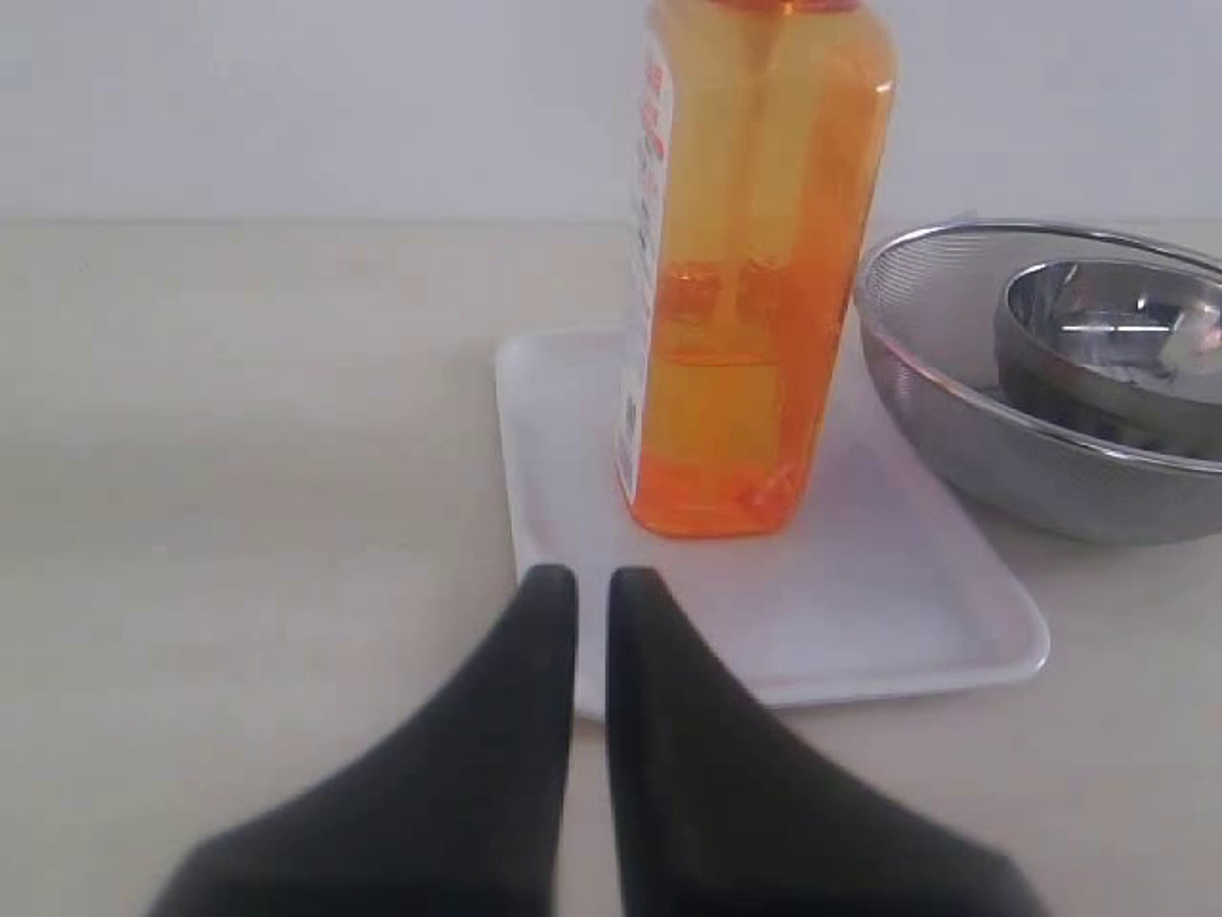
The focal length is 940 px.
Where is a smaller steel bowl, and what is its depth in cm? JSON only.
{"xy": [1108, 344], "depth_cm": 47.2}
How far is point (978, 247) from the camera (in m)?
0.51
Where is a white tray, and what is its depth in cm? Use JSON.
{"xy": [898, 595], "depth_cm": 37.7}
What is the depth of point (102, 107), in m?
0.60
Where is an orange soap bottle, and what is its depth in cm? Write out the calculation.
Location: (755, 287)
Endpoints: (639, 258), (854, 276)
Apparent size = √((854 - 639)² + (276 - 258)²) = 216 px
Physical size ≈ 7.6 cm
Depth = focal length · physical size / apparent size = 940 · 7.6 / 216 = 33.1 cm
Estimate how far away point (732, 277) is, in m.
0.33
